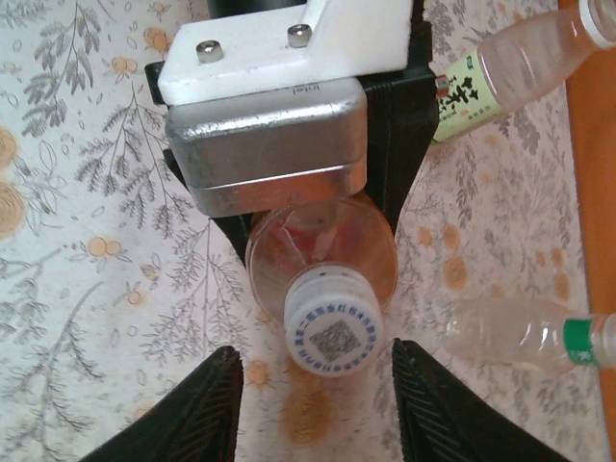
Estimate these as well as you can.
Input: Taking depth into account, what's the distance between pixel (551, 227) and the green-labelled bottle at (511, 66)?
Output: 0.316 m
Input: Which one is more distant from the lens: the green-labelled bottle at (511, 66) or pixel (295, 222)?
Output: the green-labelled bottle at (511, 66)
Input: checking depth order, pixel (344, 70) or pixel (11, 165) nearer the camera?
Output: pixel (344, 70)
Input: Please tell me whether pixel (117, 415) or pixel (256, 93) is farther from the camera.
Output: pixel (117, 415)
